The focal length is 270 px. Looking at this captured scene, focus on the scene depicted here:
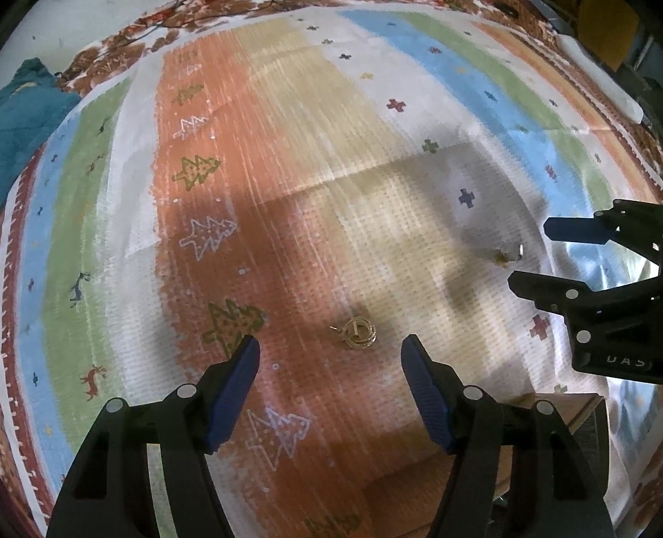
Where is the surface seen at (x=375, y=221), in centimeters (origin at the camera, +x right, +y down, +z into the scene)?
(3.0, -3.2, 17.7)

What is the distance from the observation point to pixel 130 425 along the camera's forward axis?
0.183 ft

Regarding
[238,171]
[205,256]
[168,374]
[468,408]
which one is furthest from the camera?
[238,171]

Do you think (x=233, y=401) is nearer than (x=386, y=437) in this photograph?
Yes

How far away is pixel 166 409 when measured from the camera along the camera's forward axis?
62 mm

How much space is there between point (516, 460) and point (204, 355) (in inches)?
6.49

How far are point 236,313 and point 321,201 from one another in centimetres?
9.4

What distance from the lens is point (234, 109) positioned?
8.49 inches

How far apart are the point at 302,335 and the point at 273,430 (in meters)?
0.06

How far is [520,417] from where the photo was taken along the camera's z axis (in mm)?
61

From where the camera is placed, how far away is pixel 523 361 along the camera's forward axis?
143 mm

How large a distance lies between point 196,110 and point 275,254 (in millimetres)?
195

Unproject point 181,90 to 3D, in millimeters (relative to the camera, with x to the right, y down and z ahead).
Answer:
(-181, -218, 232)

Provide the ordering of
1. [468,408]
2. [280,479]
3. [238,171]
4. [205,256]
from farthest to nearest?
1. [238,171]
2. [205,256]
3. [280,479]
4. [468,408]

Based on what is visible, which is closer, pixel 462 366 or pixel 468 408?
pixel 468 408

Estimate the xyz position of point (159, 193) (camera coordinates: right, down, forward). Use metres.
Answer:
(-0.143, -0.064, 0.183)

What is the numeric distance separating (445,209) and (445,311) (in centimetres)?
7.5

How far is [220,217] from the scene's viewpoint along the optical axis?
0.580 feet

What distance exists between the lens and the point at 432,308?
0.16m

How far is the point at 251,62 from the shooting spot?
0.804 feet

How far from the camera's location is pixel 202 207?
17.8 centimetres

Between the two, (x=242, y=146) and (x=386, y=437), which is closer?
(x=386, y=437)

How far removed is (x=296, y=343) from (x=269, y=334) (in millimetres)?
17
